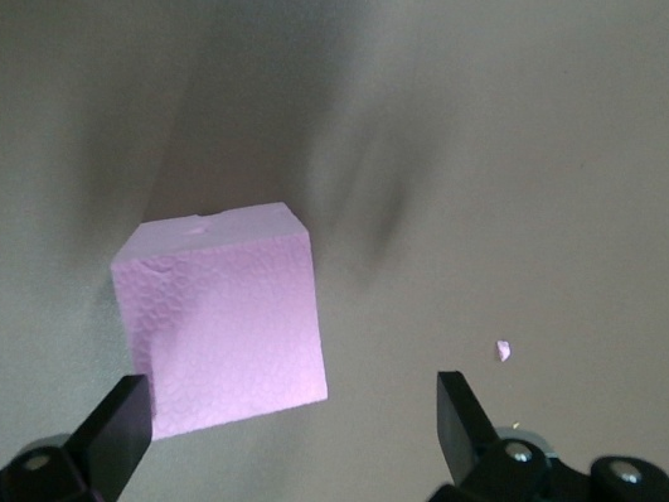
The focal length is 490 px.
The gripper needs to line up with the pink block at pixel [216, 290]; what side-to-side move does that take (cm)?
Left 2.3cm
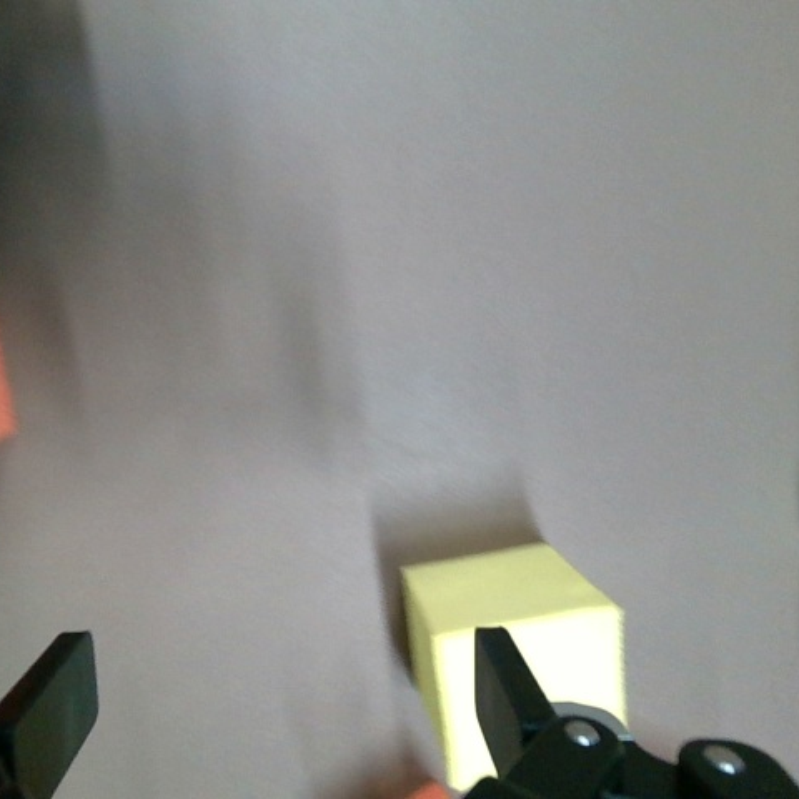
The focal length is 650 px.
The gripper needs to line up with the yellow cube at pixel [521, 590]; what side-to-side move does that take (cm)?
Right 8.4cm
